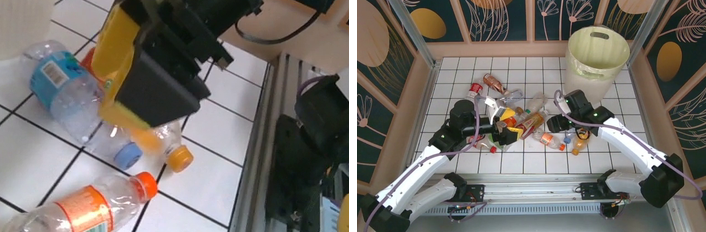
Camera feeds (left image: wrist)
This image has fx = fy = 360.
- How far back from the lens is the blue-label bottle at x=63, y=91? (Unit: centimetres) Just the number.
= 42.5
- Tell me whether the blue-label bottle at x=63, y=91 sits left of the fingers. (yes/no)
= Yes.
